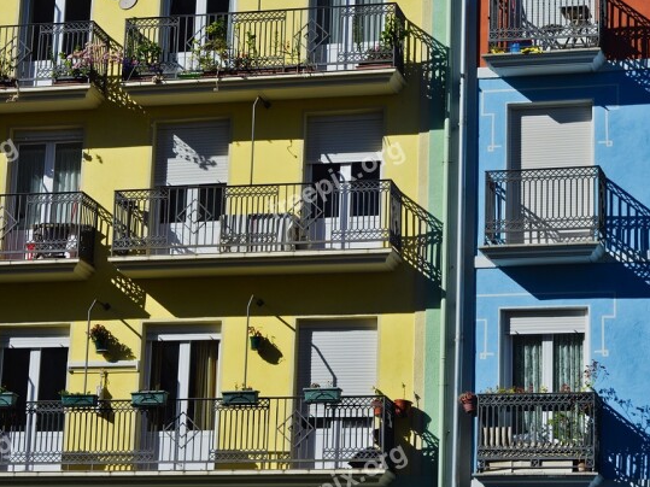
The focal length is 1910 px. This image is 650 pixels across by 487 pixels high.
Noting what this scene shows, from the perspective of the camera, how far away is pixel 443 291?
107ft

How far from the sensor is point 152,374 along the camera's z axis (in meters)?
34.1

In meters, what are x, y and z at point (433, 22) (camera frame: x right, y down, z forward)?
(1.95, -3.98, 34.26)

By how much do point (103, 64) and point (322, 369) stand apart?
7179mm

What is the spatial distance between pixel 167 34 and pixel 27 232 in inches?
176

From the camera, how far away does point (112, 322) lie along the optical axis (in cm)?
3423

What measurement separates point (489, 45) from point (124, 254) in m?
7.48

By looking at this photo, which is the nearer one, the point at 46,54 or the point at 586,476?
the point at 586,476

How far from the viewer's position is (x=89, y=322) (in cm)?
3427

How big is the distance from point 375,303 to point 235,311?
2513 mm

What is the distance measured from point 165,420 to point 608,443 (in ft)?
25.6

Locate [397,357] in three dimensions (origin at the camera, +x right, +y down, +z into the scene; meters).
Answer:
(1.24, 1.95, 32.67)

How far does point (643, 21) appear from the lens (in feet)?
108

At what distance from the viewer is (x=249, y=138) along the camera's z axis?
3454 centimetres

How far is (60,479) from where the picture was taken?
32874mm

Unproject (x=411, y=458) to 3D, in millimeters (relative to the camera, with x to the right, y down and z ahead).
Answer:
(1457, 3612, 32093)

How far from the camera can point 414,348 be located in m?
32.6

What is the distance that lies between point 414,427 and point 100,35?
959cm

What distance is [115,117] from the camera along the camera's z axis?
35.3m
